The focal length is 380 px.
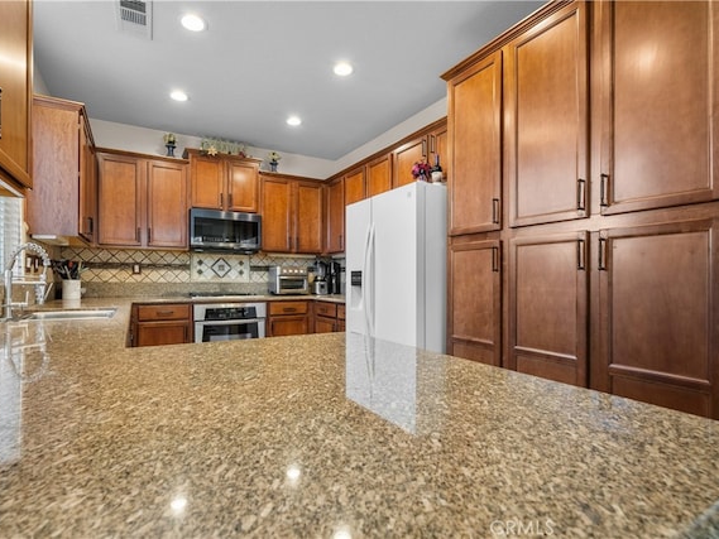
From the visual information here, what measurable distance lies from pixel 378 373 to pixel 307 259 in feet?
13.2

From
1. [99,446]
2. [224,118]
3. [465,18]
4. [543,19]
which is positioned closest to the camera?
[99,446]

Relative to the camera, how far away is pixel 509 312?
6.37ft

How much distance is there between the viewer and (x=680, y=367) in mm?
1359

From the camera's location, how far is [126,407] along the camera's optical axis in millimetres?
544

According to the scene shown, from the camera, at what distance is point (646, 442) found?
48 cm

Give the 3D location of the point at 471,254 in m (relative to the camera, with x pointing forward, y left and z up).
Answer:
(2.17, -0.62, 0.08)

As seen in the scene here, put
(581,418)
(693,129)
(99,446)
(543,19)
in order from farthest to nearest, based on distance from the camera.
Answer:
(543,19)
(693,129)
(581,418)
(99,446)

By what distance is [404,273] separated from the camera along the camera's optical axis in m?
2.40

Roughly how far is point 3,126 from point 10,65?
231 mm

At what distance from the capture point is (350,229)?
308cm

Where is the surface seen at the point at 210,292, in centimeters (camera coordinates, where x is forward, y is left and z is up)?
(406, 160, -24)

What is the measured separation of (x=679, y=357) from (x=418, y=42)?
7.13 feet

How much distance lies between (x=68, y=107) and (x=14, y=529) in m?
2.95

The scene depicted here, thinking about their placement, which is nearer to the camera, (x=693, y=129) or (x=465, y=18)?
(x=693, y=129)

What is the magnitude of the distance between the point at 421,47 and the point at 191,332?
2.89 meters

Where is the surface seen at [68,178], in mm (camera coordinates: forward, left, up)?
(2440, 1903, 595)

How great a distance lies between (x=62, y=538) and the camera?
0.26 m

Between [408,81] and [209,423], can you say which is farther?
[408,81]

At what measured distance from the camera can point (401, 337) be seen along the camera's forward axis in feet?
7.95

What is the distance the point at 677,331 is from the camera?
1.36 m

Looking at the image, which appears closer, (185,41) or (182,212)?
(185,41)

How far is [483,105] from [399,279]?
1.09 meters
